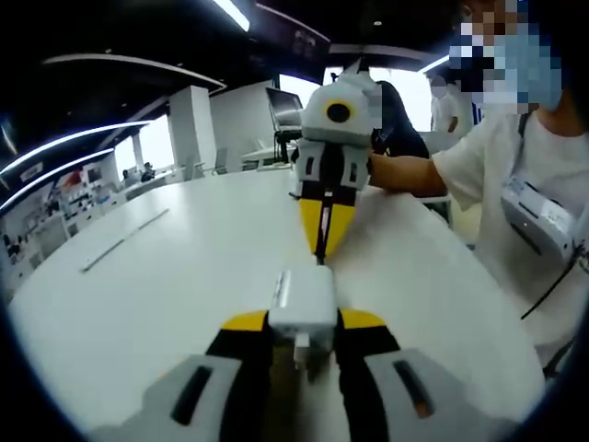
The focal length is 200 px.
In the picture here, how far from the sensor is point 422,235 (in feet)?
0.644

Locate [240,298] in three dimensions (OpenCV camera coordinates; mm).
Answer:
(-48, 65, 147)

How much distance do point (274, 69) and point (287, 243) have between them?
918 mm

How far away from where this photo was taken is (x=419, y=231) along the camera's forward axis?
0.204 meters

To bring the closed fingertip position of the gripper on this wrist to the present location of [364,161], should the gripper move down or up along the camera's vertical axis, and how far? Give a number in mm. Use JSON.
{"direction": "up", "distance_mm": 114}

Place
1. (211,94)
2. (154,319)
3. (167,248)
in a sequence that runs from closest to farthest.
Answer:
(154,319), (167,248), (211,94)

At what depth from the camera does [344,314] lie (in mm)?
94

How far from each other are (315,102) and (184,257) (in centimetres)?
23.5

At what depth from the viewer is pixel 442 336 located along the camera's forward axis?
0.083 m

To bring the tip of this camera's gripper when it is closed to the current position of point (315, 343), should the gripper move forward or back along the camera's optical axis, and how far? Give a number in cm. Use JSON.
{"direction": "back", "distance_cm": 4.1}

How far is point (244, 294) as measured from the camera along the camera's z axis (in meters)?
0.152

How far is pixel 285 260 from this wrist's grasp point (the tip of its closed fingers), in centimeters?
7.0

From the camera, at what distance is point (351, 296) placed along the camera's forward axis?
0.452 feet

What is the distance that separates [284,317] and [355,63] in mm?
1781

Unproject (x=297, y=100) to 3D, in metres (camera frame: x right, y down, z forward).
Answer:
(-0.002, -0.696, 0.979)

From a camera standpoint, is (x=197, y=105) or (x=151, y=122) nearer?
(x=197, y=105)

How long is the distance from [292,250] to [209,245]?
115mm

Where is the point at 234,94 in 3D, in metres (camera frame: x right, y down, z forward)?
(-1.690, -3.327, 4.148)

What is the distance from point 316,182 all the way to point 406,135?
85.7 centimetres

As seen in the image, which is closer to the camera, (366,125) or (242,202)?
(366,125)

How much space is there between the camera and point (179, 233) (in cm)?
28.6

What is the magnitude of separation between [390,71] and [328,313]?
17.246 ft

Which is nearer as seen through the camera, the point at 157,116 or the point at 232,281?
the point at 232,281

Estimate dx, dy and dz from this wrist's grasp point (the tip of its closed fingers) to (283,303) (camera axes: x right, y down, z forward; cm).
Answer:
(-0.5, -0.9, -3.3)

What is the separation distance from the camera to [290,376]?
84 millimetres

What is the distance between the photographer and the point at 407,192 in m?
0.336

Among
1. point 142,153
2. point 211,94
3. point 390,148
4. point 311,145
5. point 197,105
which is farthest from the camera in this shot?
point 142,153
